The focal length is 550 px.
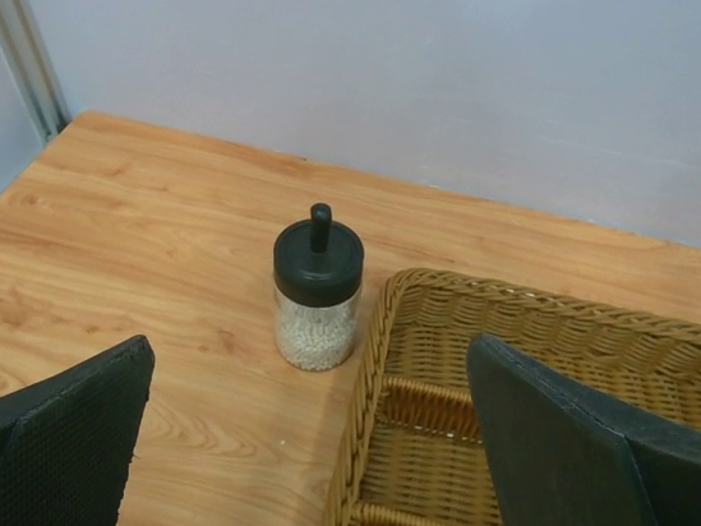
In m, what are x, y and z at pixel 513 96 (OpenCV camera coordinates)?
(0.141, -0.145, 0.491)

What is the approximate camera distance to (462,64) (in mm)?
482

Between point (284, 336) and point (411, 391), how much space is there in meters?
0.109

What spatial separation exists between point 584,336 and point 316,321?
0.680 ft

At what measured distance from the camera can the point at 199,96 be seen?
1.889 ft

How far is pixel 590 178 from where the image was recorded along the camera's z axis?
1.739ft

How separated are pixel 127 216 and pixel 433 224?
30.1cm

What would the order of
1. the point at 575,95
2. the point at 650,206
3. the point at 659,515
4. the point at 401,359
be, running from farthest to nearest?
1. the point at 650,206
2. the point at 575,95
3. the point at 401,359
4. the point at 659,515

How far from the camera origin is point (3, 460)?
0.073 m

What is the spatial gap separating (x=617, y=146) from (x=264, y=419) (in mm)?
381

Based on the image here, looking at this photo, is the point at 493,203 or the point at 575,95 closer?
the point at 575,95

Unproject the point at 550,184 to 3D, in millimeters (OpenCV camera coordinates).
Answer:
(192, -76, 547)

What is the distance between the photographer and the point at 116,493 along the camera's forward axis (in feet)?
0.392

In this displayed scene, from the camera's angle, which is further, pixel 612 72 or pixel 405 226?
pixel 405 226

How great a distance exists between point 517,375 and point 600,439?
0.033 metres

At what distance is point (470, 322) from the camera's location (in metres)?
0.447

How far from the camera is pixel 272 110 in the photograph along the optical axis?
565 mm

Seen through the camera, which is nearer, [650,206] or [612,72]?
[612,72]

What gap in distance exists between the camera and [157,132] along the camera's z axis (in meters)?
0.613

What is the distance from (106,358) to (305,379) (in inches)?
12.66

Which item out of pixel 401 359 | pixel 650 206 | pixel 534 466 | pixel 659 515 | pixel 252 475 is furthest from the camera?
pixel 650 206

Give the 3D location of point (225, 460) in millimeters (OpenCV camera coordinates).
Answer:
(-89, 140, 383)

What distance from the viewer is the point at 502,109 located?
50.3cm
